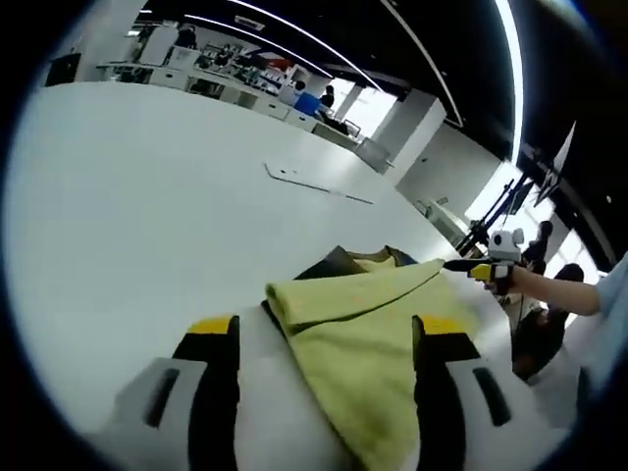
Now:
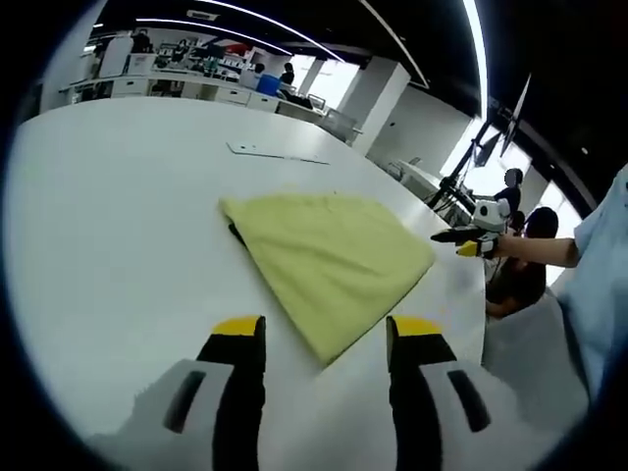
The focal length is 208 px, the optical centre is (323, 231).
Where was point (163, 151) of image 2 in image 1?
[183, 159]
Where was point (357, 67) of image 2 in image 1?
[395, 98]
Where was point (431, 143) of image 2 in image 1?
[460, 184]
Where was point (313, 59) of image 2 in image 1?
[352, 85]
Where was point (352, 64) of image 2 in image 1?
[390, 94]
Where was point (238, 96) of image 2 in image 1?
[276, 110]
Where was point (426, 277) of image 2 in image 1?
hidden
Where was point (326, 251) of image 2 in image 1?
[386, 339]
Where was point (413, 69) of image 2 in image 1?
[450, 106]
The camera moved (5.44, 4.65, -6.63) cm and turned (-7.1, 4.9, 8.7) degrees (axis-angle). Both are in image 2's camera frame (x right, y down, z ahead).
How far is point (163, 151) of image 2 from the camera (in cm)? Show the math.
Match in image 1: (183, 159)
Lens distortion: too large to triangulate
Estimated depth ≈ 25.8 cm
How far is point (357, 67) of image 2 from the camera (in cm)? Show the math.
Match in image 1: (395, 98)
Lens distortion: too large to triangulate
Estimated depth ≈ 428.1 cm
